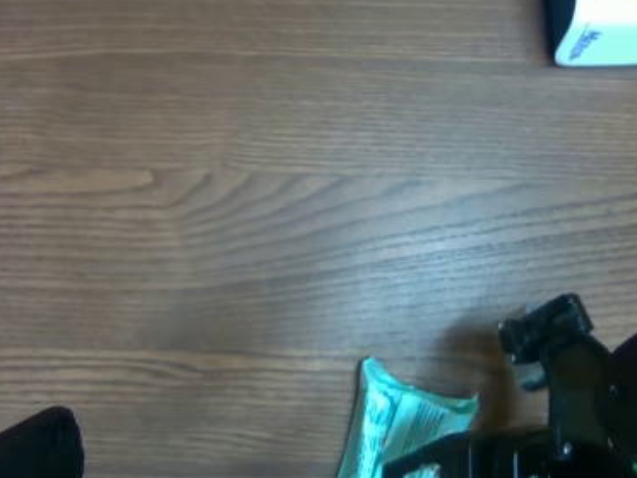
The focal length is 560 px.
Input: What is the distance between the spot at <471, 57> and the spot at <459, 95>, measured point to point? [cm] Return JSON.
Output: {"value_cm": 3.2}
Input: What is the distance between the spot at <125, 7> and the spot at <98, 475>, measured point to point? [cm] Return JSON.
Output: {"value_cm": 32.3}
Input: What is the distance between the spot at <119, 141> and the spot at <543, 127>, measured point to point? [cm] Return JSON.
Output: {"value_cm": 30.3}
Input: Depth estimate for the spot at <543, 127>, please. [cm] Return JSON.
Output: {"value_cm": 39.5}
